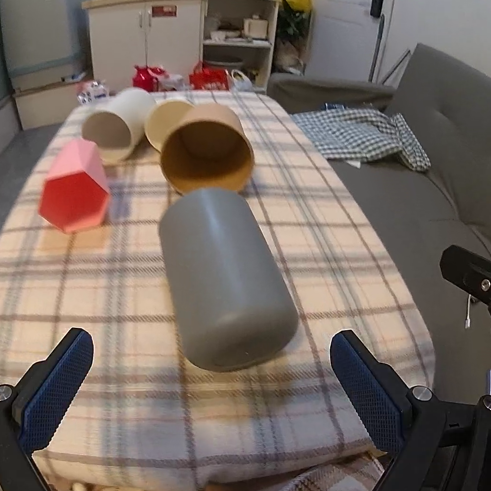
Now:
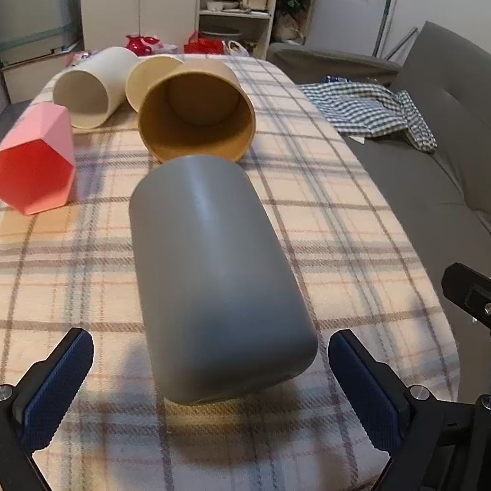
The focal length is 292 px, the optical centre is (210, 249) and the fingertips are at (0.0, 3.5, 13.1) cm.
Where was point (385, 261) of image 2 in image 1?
[363, 268]
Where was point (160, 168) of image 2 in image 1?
[182, 199]
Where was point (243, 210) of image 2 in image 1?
[245, 231]
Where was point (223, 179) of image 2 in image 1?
[230, 208]
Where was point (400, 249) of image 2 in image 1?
[378, 258]
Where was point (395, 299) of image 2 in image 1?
[372, 297]
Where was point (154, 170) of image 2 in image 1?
[176, 200]
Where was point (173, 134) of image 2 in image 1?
[188, 169]
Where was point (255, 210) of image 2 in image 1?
[254, 231]
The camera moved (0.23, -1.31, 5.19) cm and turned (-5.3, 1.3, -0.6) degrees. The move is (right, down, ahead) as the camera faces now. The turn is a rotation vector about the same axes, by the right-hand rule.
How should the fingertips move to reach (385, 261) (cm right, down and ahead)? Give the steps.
Same point in image 1: (363, 268)
Lens distortion: too large to triangulate
Estimated depth ≈ 19.3 cm
Right of the camera ≈ 13.3 cm
Down from the camera ≈ 1.0 cm
Offset = (right, down, depth) - fingertips = (13.3, 1.0, 19.3) - (0.0, 3.5, 13.1) = (13.3, -2.5, 6.2) cm
Would closing now pinch that exact spot? no
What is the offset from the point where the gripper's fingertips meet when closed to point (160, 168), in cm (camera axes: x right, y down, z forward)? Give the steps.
Same point in image 1: (182, 199)
Lens distortion: too large to triangulate
Estimated depth ≈ 13.4 cm
Right of the camera = (x - centre x) * depth / focal length = (160 - 210) * 13.4 / 292 = -2.3 cm
Down from the camera = (y - centre y) * depth / focal length = (168 - 249) * 13.4 / 292 = -3.7 cm
Offset = (right, down, depth) - fingertips = (-2.3, -3.7, 13.4) - (0.0, 3.5, 13.1) = (-2.3, -7.2, 0.3) cm
Would closing now pinch that exact spot? no
